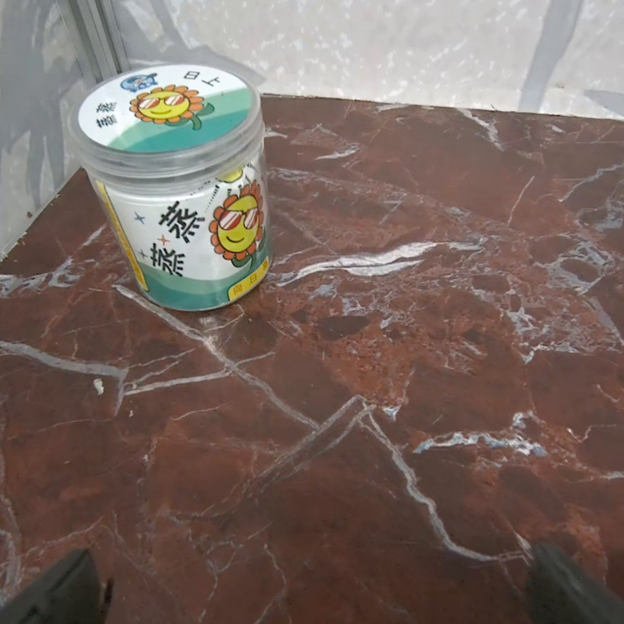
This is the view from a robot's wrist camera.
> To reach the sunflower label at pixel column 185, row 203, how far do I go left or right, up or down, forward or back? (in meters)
Left: 0.053 meters, up: 0.047 meters, forward: 0.125 meters
